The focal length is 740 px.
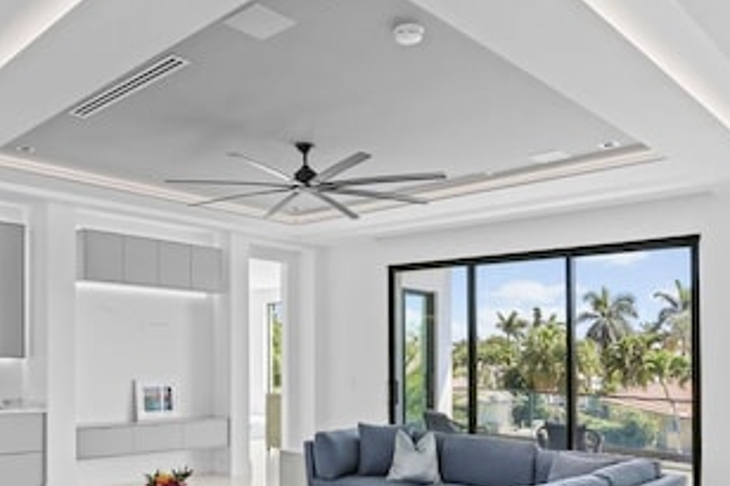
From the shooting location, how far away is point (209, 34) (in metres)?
3.51

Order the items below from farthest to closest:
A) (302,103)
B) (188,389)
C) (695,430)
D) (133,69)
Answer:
1. (188,389)
2. (695,430)
3. (302,103)
4. (133,69)

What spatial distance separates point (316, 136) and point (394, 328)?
3.80 m

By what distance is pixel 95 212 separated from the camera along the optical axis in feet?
22.5

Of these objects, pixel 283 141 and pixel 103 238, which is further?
pixel 103 238

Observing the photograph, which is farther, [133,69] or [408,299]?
[408,299]

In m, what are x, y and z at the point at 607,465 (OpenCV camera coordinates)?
(1.39, 1.33, 4.63)

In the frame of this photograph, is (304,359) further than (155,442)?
Yes

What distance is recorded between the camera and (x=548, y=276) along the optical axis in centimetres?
743

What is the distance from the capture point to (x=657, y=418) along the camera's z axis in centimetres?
672

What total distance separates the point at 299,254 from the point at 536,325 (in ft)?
9.79

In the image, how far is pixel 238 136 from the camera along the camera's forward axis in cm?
512

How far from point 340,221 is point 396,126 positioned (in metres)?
2.77

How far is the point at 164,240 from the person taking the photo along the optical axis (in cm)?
758

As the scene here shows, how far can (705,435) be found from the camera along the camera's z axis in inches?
252

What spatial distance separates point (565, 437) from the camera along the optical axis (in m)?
7.12

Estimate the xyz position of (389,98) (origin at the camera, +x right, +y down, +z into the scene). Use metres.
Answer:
(0.11, -0.86, 4.57)

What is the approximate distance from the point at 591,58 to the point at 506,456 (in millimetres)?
2902

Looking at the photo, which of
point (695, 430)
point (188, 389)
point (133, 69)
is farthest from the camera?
point (188, 389)

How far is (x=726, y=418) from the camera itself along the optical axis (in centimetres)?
631

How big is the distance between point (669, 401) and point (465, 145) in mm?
2904

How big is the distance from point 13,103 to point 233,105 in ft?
4.27

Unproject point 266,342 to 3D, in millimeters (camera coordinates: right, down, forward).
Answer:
(-1625, 1616, 11748)
